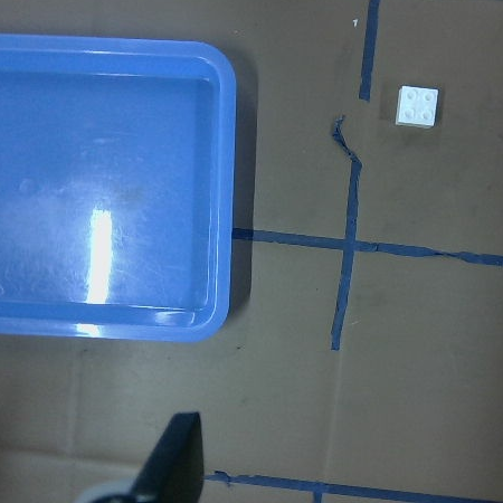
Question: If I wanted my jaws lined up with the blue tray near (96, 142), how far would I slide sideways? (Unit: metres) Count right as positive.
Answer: -0.218

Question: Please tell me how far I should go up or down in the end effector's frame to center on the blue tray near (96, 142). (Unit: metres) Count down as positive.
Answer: -0.107

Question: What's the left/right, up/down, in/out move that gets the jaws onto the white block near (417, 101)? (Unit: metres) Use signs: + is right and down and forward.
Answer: [0.074, -0.142, 0.316]

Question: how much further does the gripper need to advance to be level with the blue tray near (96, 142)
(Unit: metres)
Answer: 0.334

